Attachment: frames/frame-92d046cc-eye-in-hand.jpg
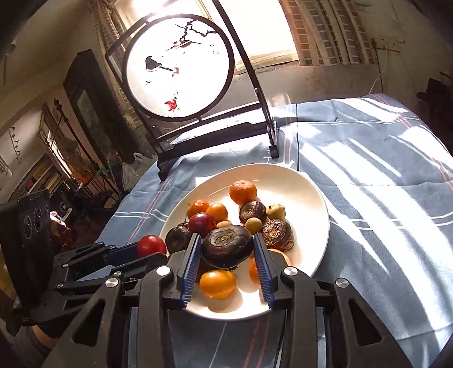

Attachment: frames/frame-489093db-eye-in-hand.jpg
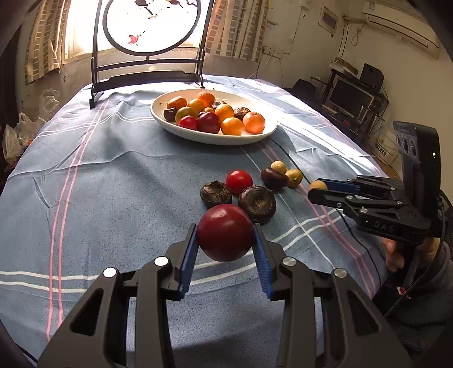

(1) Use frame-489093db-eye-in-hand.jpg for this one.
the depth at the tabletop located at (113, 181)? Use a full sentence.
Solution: The distance between the camera and the tabletop located at (113, 181) comes out to 19.0 cm.
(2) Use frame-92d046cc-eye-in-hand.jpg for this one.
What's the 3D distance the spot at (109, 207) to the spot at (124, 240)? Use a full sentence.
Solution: The distance from the spot at (109, 207) to the spot at (124, 240) is 234.4 cm.
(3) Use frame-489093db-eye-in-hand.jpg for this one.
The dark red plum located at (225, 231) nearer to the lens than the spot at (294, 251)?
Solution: yes
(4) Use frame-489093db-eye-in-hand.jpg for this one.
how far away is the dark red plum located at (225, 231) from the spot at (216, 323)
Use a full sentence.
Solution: As the crow flies, the spot at (216, 323) to the dark red plum located at (225, 231) is 7.9 cm.
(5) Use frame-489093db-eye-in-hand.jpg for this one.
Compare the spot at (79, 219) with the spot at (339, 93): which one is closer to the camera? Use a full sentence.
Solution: From the camera's viewpoint, the closer of the spot at (79, 219) and the spot at (339, 93) is the spot at (79, 219).
